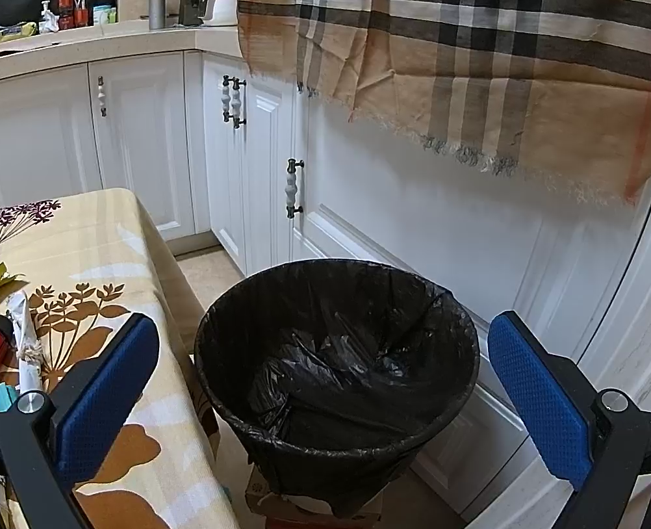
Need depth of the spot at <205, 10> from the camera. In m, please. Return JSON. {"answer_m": 1.167}
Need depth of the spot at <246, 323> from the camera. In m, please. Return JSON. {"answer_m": 0.457}
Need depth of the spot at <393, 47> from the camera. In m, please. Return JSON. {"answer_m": 0.384}
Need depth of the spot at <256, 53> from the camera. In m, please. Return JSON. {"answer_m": 0.567}
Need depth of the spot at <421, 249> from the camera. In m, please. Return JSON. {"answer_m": 0.526}
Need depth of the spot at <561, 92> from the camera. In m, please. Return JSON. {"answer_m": 0.263}
